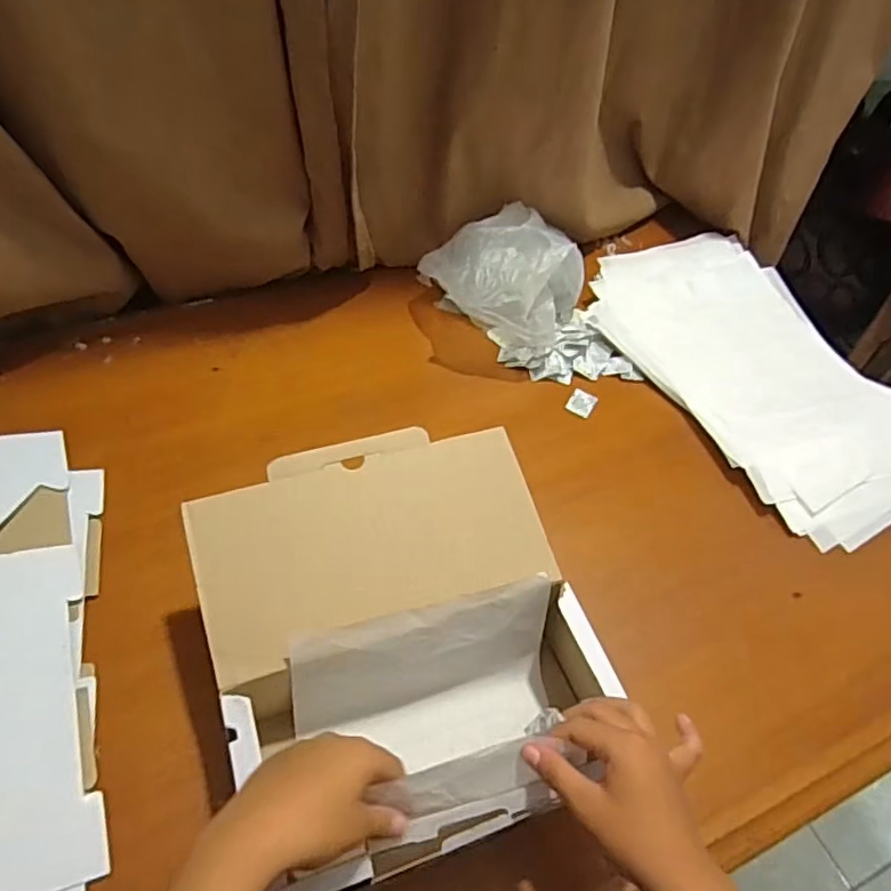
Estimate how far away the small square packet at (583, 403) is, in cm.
81.5
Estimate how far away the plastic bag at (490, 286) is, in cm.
85.3
